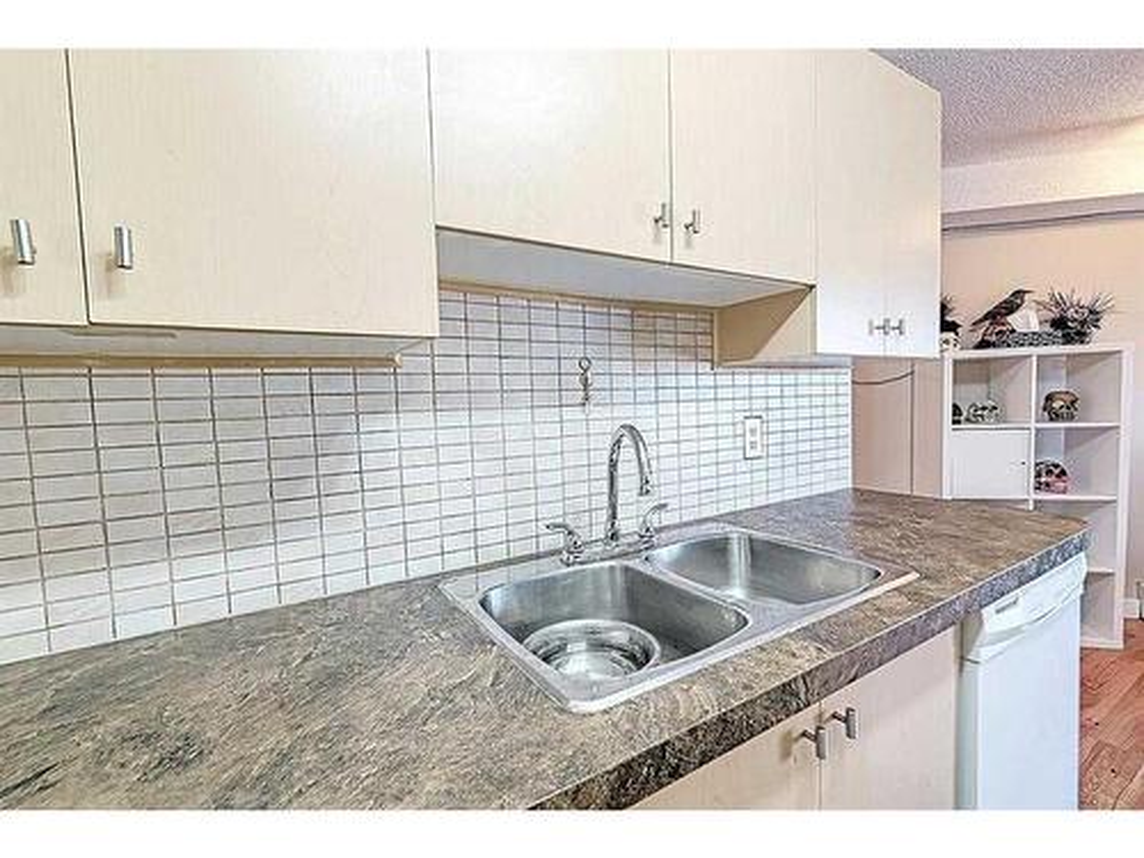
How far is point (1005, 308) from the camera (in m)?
2.898
